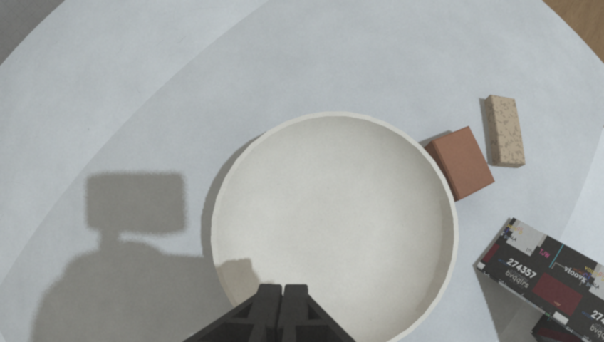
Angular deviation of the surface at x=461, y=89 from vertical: 90 degrees
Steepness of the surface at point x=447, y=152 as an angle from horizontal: 0 degrees
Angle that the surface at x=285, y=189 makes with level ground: 24 degrees
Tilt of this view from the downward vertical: 14 degrees
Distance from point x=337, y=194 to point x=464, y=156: 0.09 m
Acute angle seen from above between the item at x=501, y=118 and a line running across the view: 86 degrees
